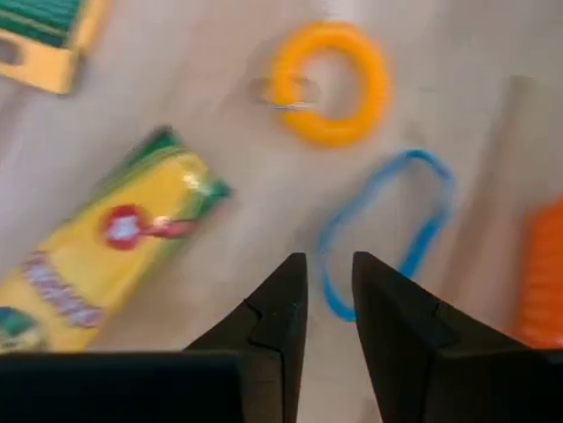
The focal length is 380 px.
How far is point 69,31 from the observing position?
149mm

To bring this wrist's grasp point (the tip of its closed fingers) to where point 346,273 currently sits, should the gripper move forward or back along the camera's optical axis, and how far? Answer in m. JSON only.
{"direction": "forward", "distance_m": 0.045}

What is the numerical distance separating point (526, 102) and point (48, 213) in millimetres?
207

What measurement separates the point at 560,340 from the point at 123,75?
188mm

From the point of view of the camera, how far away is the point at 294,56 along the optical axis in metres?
0.155

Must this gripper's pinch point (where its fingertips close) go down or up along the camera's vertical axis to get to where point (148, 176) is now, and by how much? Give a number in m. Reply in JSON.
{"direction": "up", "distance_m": 0.030}

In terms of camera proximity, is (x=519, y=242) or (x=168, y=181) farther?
(x=519, y=242)

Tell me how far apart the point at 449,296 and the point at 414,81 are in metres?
0.094

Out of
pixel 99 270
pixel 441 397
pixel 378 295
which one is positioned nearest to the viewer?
pixel 441 397

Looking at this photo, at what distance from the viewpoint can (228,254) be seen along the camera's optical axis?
0.151 meters

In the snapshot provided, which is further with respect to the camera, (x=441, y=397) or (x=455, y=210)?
(x=455, y=210)

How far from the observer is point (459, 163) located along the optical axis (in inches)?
6.38

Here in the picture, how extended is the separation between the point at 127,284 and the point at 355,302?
0.076m

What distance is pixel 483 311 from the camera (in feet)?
0.508

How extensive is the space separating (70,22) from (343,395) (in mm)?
177

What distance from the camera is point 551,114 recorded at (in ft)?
0.550

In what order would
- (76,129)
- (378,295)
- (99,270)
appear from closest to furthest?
(378,295) < (99,270) < (76,129)

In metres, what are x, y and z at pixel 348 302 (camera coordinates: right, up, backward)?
(0.027, -0.036, -0.152)

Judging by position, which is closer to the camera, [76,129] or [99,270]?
[99,270]

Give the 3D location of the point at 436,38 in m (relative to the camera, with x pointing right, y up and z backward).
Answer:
(0.071, 0.078, -0.169)

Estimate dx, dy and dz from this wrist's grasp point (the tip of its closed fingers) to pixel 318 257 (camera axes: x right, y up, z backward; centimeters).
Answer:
(-0.2, 0.0, -4.5)

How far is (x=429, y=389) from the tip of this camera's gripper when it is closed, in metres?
0.051

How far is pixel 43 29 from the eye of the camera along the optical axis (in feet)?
0.488

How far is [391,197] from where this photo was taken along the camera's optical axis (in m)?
0.158

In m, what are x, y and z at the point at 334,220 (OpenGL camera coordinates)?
(0.022, -0.004, -0.156)

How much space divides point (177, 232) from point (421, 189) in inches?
3.93

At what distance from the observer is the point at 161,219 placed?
0.428ft
